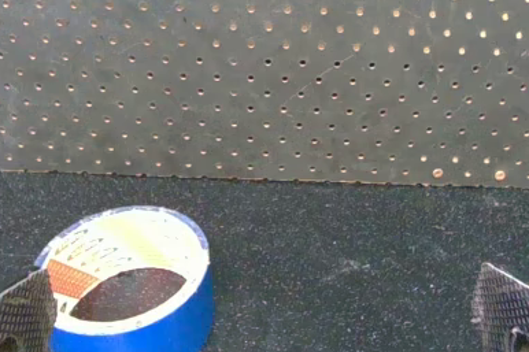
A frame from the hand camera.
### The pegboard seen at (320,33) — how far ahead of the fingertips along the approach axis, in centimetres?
25.0 centimetres

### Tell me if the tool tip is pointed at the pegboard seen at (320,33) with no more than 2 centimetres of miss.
no

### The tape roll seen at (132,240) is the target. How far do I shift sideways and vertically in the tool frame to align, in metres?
left 0.086 metres, down 0.118 metres

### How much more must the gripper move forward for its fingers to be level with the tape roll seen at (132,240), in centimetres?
14.3 centimetres

